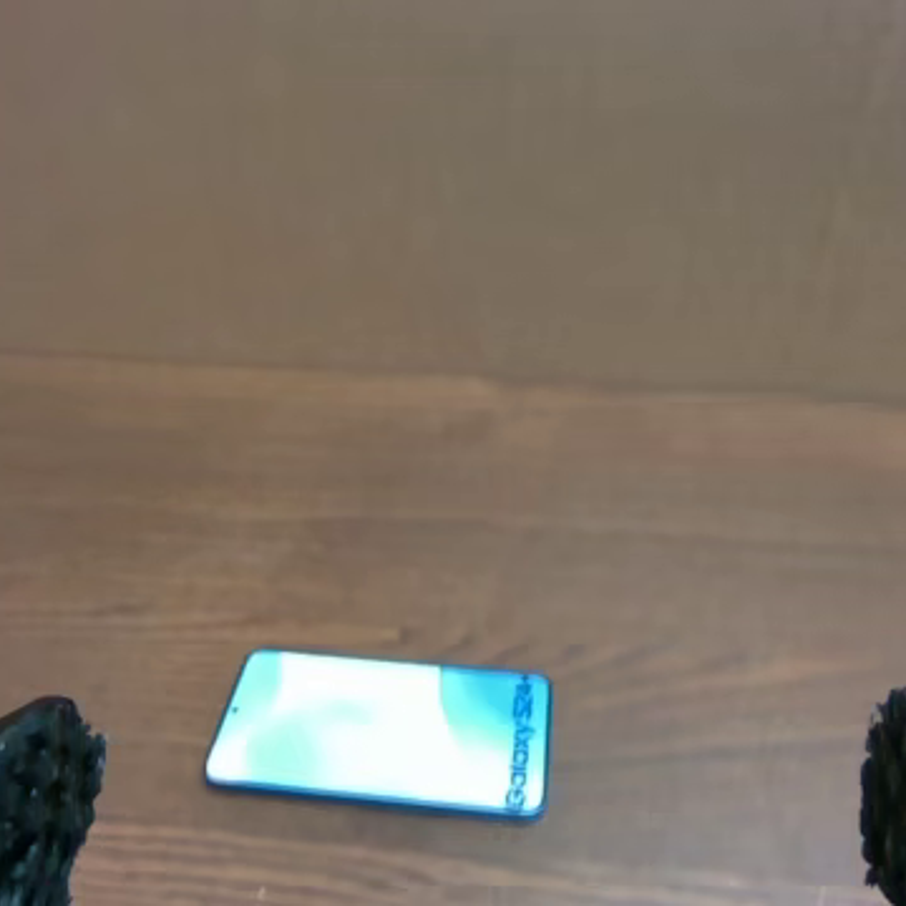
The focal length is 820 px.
What side-to-side motion aligns the claw with the phone? A rough figure will do.
=> Centering the tool tip on the phone calls for a sideways translation of 7cm to the left.
Tell me the along-axis distance from the gripper's tips to the phone. A rough figure will do.
=> The axial distance from the jaws to the phone is 22cm.
